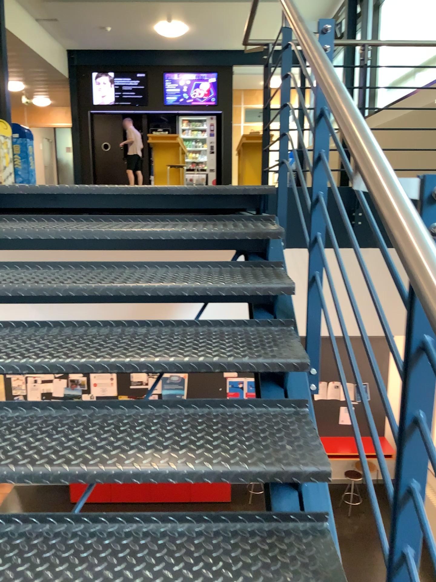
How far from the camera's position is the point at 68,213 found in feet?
7.40

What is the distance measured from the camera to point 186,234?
2.11 meters

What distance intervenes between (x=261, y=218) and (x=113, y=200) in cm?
71

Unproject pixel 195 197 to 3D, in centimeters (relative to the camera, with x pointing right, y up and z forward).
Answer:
(-10, 41, 232)

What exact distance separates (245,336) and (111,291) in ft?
1.70

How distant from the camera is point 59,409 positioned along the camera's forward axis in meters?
1.47

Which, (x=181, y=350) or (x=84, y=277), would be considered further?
(x=84, y=277)

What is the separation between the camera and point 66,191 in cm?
227

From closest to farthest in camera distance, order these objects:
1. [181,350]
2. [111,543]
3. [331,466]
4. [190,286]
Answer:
1. [111,543]
2. [331,466]
3. [181,350]
4. [190,286]

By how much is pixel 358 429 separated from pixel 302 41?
0.98 m

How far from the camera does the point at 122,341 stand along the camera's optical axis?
1.58 metres

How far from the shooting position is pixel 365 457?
1.14m

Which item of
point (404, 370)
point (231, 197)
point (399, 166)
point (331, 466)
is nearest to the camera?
point (404, 370)

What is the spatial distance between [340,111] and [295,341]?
91 cm

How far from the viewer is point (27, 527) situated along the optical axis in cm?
120

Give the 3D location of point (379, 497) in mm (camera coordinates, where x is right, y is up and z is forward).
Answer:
(326, -428, 974)

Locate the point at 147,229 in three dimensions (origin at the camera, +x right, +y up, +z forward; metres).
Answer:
(-0.31, 0.24, 2.14)

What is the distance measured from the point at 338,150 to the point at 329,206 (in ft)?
0.60

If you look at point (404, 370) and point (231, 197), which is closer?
point (404, 370)

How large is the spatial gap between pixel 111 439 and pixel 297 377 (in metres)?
0.60

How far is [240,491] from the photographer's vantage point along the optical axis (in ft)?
4.29

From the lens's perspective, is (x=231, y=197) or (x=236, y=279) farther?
(x=231, y=197)

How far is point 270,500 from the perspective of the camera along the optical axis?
1.29 metres
